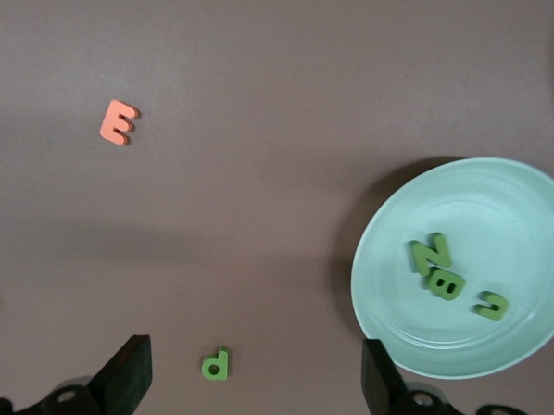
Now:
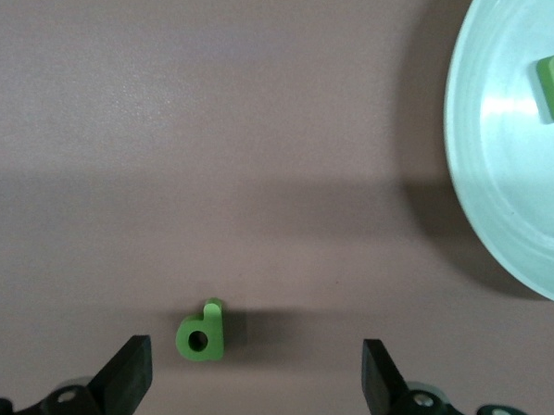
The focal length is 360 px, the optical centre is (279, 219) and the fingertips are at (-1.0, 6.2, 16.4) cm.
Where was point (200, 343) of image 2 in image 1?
[214, 370]
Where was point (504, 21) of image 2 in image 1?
[394, 219]
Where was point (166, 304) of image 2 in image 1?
[196, 348]
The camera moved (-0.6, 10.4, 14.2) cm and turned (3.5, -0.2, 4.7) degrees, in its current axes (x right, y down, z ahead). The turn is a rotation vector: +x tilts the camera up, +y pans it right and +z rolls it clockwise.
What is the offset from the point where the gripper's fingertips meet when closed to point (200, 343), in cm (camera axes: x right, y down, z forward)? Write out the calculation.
Match in image 1: (214, 370)
Lens distortion: small
Corrected for the turn = (214, 370) rotated by (-3.5, 0.2, -4.7) degrees = (227, 401)
Parallax in y = 401 - 343 = 58 px
Pixels from centre = 401 - 219 = 182 px
Depth = (focal length * move down - pixels from centre * move ahead) / parallax = (360 * 10.4 - 182 * 14.2) / 58 = (3744 - 2584.4) / 58 = 1159.6 / 58 = 20.0 cm
Right of the camera = (x - centre x) * depth / focal length = (200 - 279) * 20.0 / 360 = -4.4 cm
Down from the camera = (y - centre y) * depth / focal length = (343 - 219) * 20.0 / 360 = 6.9 cm
Offset = (right, down, depth) - fingertips = (-4.4, 6.9, 20.0) - (-1.0, 6.2, 16.4) = (-3.4, 0.7, 3.6) cm
Between the fingers? no
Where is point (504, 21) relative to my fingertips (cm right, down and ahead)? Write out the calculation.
Match in image 1: (394, 219)
Lens distortion: small
Corrected for the turn = (394, 219) rotated by (-3.5, 0.2, -4.7) degrees = (396, 231)
Parallax in y = 231 - 21 = 210 px
Pixels from centre = 231 - 219 = 12 px
Depth = (focal length * move down - pixels from centre * move ahead) / parallax = (360 * 10.4 - 12 * 14.2) / 210 = (3744 - 170.4) / 210 = 3573.6 / 210 = 17.0 cm
Right of the camera: about 10.7 cm
Down from the camera: about -9.5 cm
Offset = (right, down, depth) - fingertips = (10.7, -9.5, 17.0) - (-1.0, 6.2, 16.4) = (11.7, -15.7, 0.6) cm
Between the fingers? no
